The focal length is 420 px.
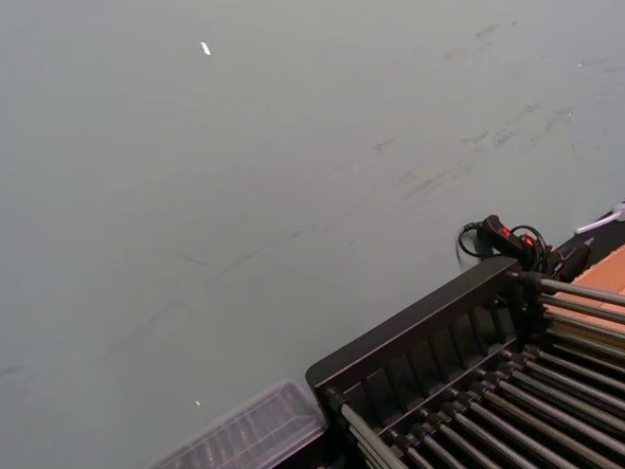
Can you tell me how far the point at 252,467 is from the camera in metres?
0.351

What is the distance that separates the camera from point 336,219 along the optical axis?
1.389 ft

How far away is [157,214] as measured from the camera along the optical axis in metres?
0.367

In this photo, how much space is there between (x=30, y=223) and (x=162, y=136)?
127mm

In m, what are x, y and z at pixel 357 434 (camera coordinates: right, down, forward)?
(0.034, 0.150, 0.311)

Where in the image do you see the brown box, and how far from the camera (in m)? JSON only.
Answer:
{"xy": [622, 277], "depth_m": 0.436}

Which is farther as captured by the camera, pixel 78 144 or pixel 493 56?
pixel 493 56

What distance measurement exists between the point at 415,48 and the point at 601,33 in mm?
264

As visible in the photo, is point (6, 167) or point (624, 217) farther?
point (624, 217)

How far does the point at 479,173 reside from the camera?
47.9 centimetres

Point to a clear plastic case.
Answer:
(242, 443)

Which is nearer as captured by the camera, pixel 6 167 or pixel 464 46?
pixel 6 167

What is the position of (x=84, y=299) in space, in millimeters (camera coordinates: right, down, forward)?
(-197, 56, 363)

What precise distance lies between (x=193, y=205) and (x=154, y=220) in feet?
0.117

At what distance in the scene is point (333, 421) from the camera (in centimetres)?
35.2

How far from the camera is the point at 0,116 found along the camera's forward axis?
0.320 meters

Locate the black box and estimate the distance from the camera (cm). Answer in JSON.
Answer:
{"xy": [484, 379], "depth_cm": 37.7}

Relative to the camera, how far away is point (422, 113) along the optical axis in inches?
17.28

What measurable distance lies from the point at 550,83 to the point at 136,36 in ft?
1.475

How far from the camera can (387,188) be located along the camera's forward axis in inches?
17.29

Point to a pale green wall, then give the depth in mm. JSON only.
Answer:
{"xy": [242, 145], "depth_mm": 379}
